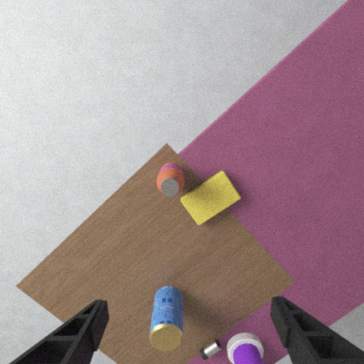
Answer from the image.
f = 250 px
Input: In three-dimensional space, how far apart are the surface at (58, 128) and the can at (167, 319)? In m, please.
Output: 1.079 meters
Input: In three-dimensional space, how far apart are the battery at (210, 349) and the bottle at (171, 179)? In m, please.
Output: 0.465 meters
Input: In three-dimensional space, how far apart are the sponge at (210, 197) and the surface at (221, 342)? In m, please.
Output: 0.396 meters
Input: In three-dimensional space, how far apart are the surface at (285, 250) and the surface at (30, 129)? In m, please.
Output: 1.245 meters
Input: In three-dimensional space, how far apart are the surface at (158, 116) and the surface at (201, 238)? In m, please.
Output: 0.816 meters
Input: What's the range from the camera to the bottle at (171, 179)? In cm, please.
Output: 40.6 centimeters
